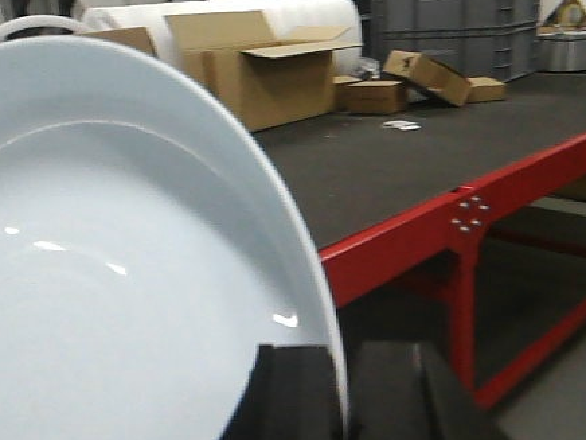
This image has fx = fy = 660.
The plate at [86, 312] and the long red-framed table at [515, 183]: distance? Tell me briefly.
From the plate at [86, 312] to the long red-framed table at [515, 183] it is 95.1 cm.
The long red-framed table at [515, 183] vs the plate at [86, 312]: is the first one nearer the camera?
no
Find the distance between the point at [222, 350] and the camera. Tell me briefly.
From where the picture was taken, the point at [222, 350] is about 16.7 cm away.
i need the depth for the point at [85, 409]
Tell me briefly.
Measured from the camera, the point at [85, 409] is 17.2 cm away.
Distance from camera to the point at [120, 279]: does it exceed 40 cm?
no
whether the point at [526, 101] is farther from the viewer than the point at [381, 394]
yes
